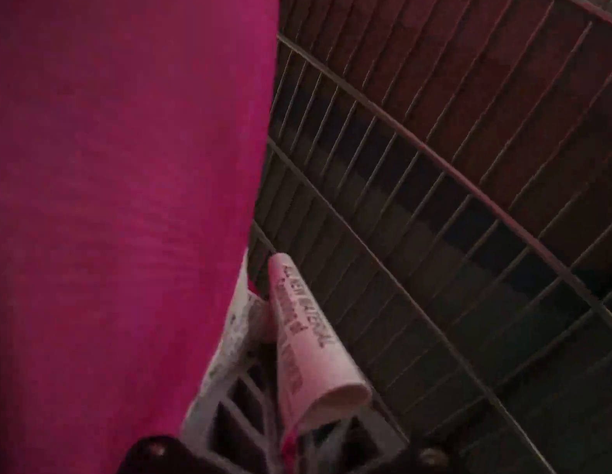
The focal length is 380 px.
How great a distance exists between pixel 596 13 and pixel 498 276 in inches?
4.99

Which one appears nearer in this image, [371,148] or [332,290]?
[371,148]

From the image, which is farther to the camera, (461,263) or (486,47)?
(461,263)

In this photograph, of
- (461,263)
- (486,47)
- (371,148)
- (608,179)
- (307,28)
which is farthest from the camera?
(307,28)

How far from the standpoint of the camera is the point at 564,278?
0.524ft

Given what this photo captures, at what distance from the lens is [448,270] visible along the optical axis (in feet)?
0.697

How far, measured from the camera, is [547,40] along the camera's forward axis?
15.8 centimetres

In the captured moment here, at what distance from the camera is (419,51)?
0.685 feet

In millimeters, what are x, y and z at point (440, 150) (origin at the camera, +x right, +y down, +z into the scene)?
(73, -48, 207)

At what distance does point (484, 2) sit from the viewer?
0.176 m

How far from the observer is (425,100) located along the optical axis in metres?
0.210

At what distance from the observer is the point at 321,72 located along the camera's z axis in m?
0.267

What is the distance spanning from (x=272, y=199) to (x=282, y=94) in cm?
8.6

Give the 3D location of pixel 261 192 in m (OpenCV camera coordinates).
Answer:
(-0.040, -0.042, 0.345)

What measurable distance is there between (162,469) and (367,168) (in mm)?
216

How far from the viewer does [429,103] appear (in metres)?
0.209

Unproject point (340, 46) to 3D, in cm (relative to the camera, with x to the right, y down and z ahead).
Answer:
(2.3, -12.8, 25.3)

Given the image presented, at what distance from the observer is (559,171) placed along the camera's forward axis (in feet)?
0.533

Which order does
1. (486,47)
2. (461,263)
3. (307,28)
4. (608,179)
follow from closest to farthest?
1. (608,179)
2. (486,47)
3. (461,263)
4. (307,28)

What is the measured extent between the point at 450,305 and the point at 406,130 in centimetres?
10.3

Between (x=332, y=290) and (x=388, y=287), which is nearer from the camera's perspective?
(x=388, y=287)

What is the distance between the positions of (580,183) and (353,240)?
0.141 m

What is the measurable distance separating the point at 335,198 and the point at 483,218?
108 mm
